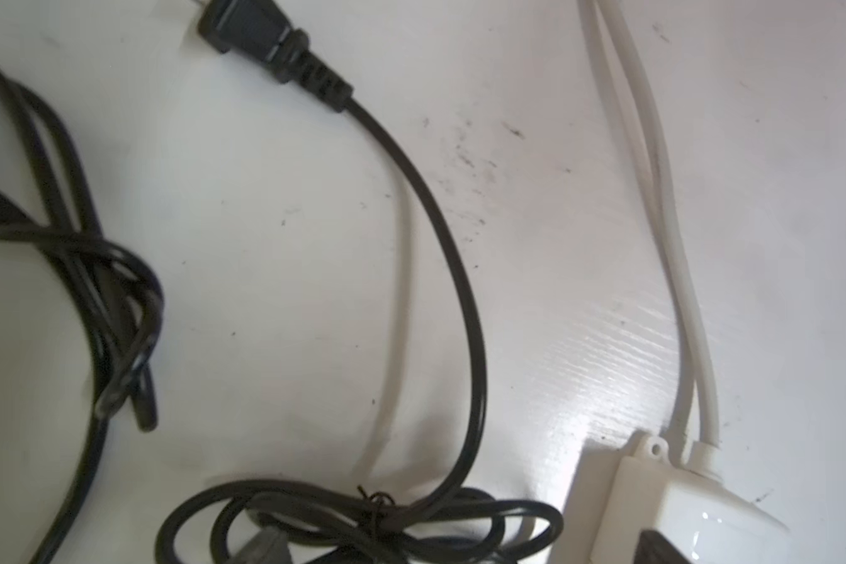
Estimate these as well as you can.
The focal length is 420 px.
1. In the wrist camera image, what side-to-side and up-down translation aligns the tool tip with the black plug at pixel column 242, row 22?
left by 6.9 centimeters; up by 10.5 centimeters
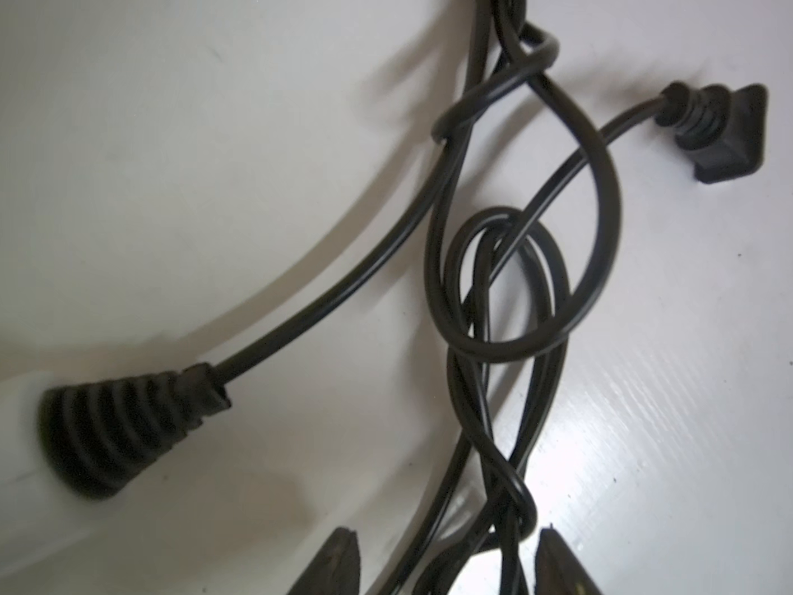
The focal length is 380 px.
2. In the wrist camera image, what side-to-side and up-down translation aligns the tool tip with the black plug at pixel column 715, row 118?
right by 8.6 centimeters; up by 9.2 centimeters
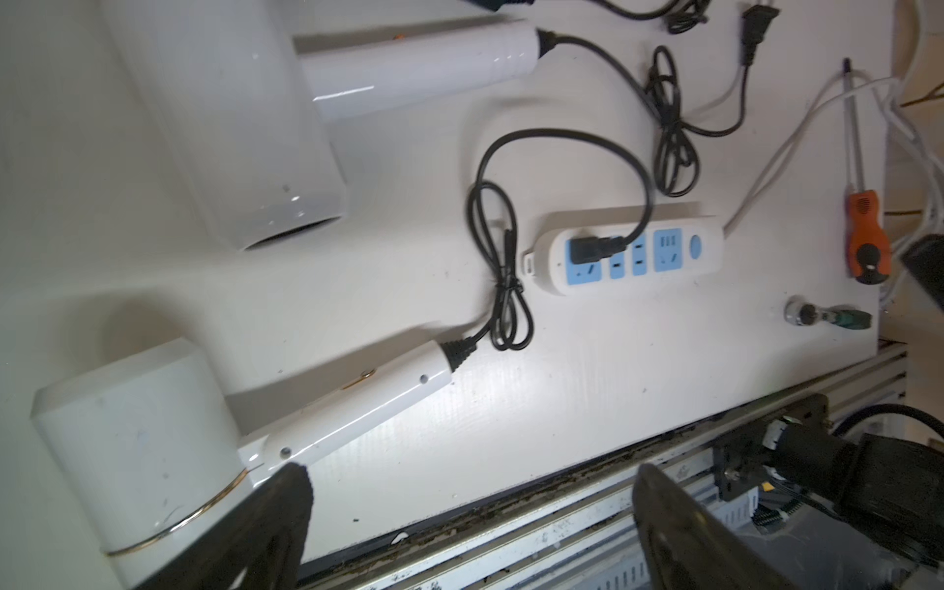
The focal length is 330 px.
3. In the wrist camera image, what side-to-side and up-down translation aligns the tool tip with the black plug at pixel column 588, row 249?
right by 9.2 centimeters; up by 0.3 centimeters
